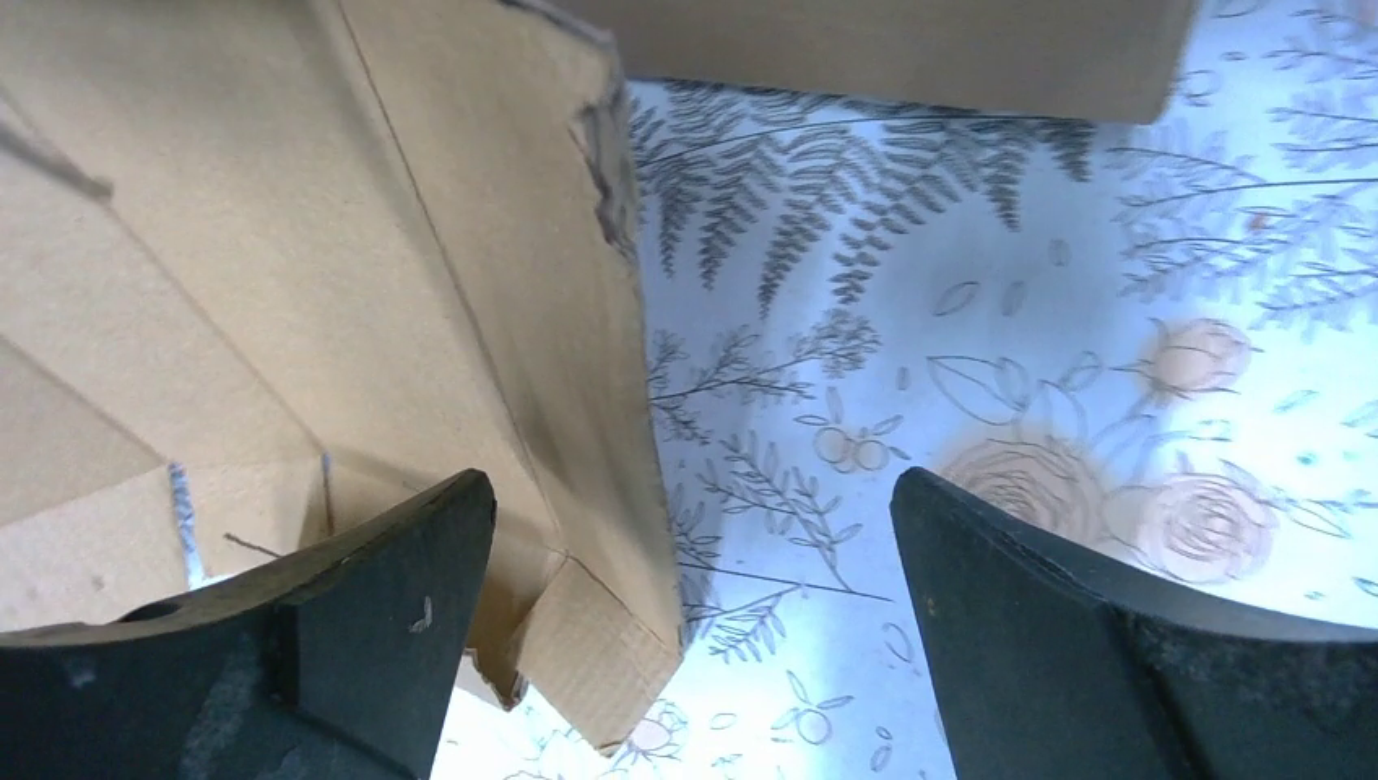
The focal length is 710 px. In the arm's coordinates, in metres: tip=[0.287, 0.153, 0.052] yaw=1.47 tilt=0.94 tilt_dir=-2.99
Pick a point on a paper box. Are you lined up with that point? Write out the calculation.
Paper box: pixel (351, 247)
Spot straight below the gripper: (751, 467)
Gap right in the picture ≈ -0.060 m
Gap up in the picture ≈ 0.047 m
Picture right, in the arm's axes = (cos(yaw), sin(yaw)) = (cos(1.47), sin(1.47)) = (0.101, 0.995)
Picture up, in the arm's axes = (-sin(yaw), cos(yaw)) = (-0.995, 0.101)
Move = gap right × picture right + gap up × picture up = -0.060 × (0.101, 0.995) + 0.047 × (-0.995, 0.101) = (-0.053, -0.055) m
Target = tip + move = (0.287, 0.153) + (-0.053, -0.055) = (0.234, 0.098) m
Length of the move = √((-0.053)² + (-0.055)²) = 0.076 m
Lined up (within 0.02 m)? 0.076 ≥ 0.02, so no
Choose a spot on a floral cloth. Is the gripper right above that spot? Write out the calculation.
Floral cloth: pixel (1045, 307)
Spot straight below the gripper: (751, 467)
Gap right in the picture ≈ 0.075 m
Gap up in the picture ≈ 0.041 m
Picture right, in the arm's axes = (cos(yaw), sin(yaw)) = (cos(1.47), sin(1.47)) = (0.101, 0.995)
Picture up, in the arm's axes = (-sin(yaw), cos(yaw)) = (-0.995, 0.101)
Move = gap right × picture right + gap up × picture up = 0.075 × (0.101, 0.995) + 0.041 × (-0.995, 0.101) = (-0.033, 0.079) m
Target = tip + move = (0.287, 0.153) + (-0.033, 0.079) = (0.254, 0.232) m
Length of the move = √((-0.033)² + 0.079²) = 0.086 m
Lined up (within 0.02 m)? 0.086 ≥ 0.02, so no
